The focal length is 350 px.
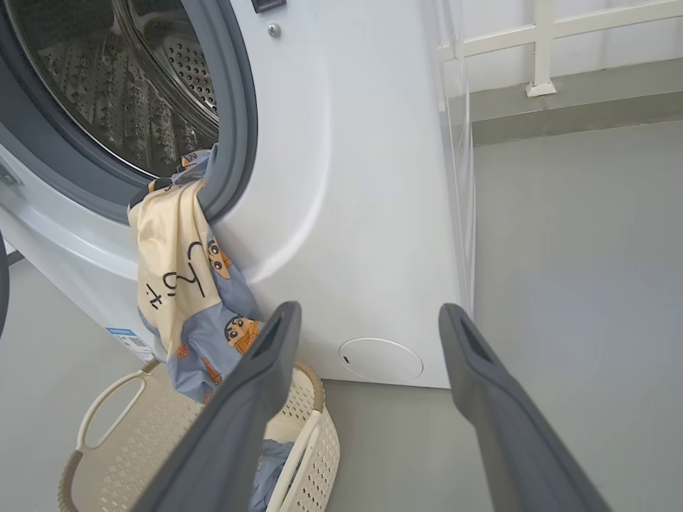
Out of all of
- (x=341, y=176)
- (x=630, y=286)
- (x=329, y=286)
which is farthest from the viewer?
(x=630, y=286)

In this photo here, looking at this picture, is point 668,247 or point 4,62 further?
point 668,247

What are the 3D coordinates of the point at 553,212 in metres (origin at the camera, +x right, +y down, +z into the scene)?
(0.398, -0.082, 0.628)

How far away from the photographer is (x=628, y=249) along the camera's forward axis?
51.4 centimetres

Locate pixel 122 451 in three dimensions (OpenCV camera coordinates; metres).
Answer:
(-0.273, 0.244, 0.436)

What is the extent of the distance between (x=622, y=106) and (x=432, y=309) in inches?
30.44

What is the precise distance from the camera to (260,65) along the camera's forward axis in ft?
0.775

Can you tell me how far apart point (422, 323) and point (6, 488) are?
0.747 m

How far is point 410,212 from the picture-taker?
0.855ft

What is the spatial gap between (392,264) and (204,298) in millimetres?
198

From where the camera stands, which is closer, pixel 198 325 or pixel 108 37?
pixel 198 325

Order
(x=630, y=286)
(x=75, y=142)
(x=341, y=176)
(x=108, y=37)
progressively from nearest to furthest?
1. (x=341, y=176)
2. (x=75, y=142)
3. (x=630, y=286)
4. (x=108, y=37)

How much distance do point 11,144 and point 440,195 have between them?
0.437 m

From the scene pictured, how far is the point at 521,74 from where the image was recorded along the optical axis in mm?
882

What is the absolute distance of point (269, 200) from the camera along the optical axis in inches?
12.45

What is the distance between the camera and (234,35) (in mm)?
229

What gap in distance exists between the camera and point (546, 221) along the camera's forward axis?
61.8cm

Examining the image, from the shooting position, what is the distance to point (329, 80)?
0.217m

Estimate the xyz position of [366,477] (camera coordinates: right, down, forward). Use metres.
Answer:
(0.029, 0.262, 0.407)

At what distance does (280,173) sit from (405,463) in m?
0.355

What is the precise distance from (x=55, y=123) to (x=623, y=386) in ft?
2.388

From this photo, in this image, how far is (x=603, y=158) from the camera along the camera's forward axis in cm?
69.2
